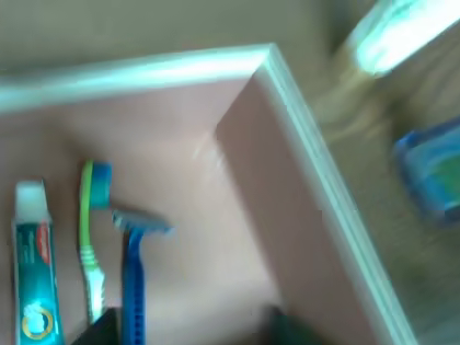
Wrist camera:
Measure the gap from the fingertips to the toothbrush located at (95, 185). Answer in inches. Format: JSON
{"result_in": 5.9}
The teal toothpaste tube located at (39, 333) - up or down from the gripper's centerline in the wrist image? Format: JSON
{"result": "down"}
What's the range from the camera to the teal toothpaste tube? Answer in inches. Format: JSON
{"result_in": 7.3}
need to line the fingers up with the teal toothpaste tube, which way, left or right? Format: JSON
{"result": "left"}
